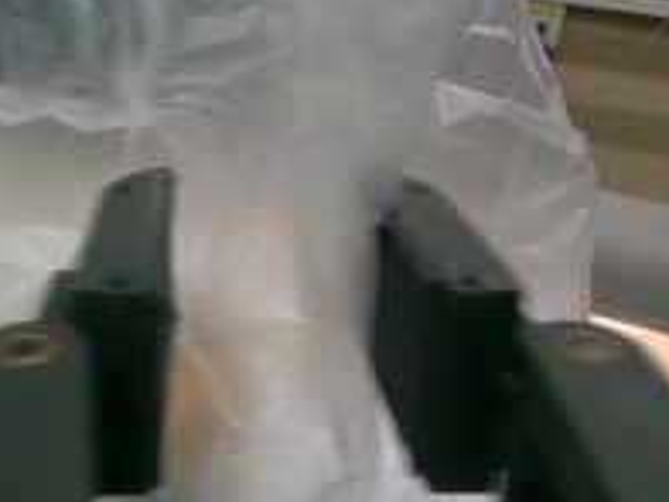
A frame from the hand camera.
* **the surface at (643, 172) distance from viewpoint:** 1.532 m.
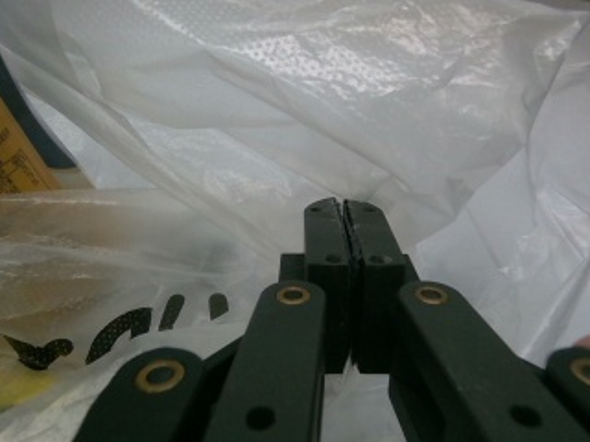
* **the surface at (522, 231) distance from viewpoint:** 0.161 m.
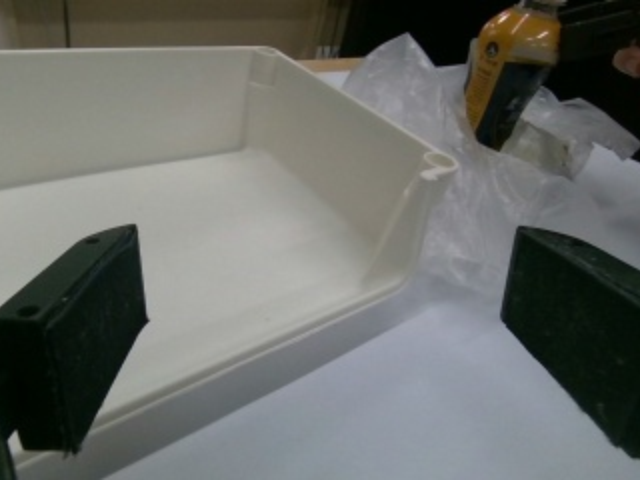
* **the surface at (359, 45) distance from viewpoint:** 1.716 m.
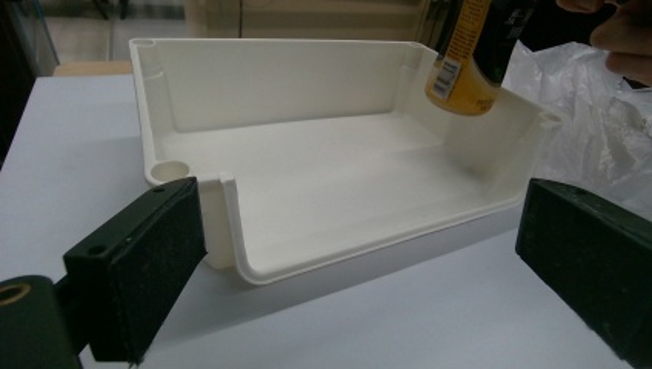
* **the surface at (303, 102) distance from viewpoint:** 0.352 m.
